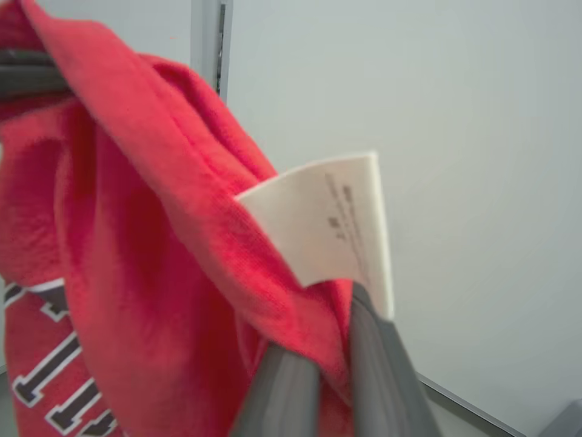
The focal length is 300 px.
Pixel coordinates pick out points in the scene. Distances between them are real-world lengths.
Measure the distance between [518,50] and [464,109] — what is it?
0.107m

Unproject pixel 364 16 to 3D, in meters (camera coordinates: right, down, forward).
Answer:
(0.129, -0.354, 0.506)

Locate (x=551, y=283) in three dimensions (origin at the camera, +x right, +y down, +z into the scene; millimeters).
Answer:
(461, 115, 474)

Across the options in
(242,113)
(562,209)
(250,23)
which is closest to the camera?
(562,209)

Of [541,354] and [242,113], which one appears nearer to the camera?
[541,354]

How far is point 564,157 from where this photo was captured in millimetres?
402

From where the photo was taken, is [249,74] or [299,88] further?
[249,74]

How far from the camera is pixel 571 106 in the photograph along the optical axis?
1.232 feet

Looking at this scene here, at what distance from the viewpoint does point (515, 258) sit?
49.7cm

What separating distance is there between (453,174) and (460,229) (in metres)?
0.109

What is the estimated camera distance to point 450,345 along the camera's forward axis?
0.616m

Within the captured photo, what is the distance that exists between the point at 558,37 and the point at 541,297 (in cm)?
42.6

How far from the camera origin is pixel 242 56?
2.278 feet

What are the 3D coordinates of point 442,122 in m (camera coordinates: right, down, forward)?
(0.261, -0.165, 0.489)

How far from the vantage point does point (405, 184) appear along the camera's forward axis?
57.2 centimetres

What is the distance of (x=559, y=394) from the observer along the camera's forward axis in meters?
0.508

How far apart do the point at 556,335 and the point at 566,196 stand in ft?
0.867

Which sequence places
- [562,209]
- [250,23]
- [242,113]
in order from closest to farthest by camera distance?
[562,209] < [250,23] < [242,113]

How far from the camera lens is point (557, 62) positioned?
0.370 meters

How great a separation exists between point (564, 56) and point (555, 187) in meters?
0.193

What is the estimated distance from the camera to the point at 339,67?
0.564 meters

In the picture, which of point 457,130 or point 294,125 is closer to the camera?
point 457,130

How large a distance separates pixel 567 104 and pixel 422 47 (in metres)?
0.232
